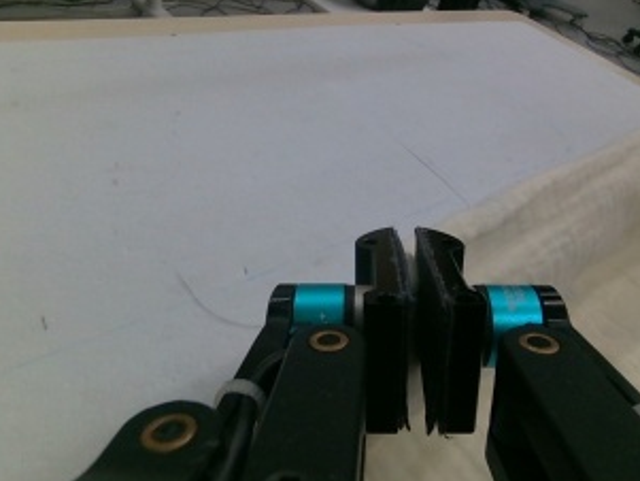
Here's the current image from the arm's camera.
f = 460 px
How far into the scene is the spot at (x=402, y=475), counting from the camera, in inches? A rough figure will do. Around 5 inches
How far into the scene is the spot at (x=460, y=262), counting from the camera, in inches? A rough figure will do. Around 4 inches
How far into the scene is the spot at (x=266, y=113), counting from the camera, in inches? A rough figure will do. Around 10 inches
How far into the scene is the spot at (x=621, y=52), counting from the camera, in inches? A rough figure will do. Around 109 inches
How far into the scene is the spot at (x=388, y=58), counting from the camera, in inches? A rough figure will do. Around 14 inches
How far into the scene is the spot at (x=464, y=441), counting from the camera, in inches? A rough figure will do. Around 5 inches
